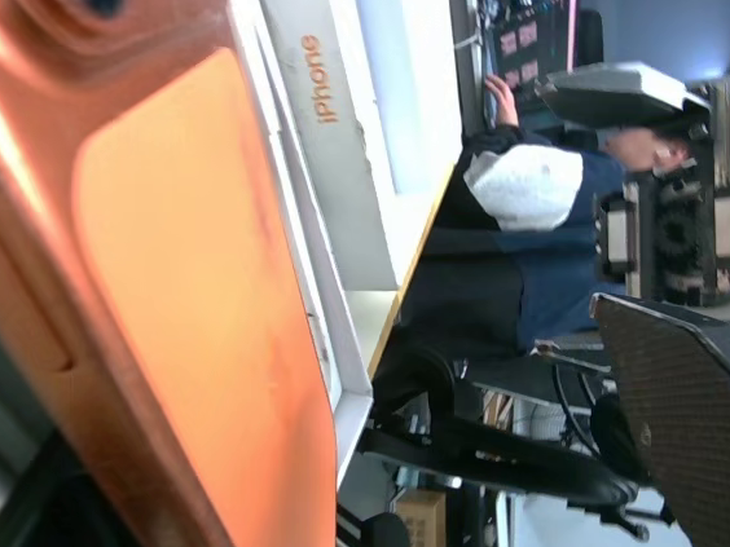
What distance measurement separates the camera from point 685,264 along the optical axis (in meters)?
0.19

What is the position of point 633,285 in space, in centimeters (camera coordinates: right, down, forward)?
(10.7, 0.5, 20.3)

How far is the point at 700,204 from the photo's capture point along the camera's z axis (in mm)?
181

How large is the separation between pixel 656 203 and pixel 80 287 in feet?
0.65

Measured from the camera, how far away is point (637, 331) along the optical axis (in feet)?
0.28

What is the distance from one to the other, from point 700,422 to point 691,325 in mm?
14

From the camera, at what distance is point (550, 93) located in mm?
176

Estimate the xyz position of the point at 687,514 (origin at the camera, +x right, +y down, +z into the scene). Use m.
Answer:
(0.046, 0.035, 0.072)

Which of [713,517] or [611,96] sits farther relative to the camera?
[611,96]

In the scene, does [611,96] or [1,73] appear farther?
[611,96]

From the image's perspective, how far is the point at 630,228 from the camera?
0.20 m

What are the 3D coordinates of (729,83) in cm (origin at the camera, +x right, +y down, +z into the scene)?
(12.6, -6.6, 17.6)

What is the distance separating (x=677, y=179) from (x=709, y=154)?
0.01 meters

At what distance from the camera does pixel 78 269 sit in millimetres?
66

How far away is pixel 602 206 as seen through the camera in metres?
0.21

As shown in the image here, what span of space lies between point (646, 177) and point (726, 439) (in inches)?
6.18

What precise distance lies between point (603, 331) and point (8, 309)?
9.9 cm

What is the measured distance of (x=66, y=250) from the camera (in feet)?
0.21

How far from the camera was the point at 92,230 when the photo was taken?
0.07 m
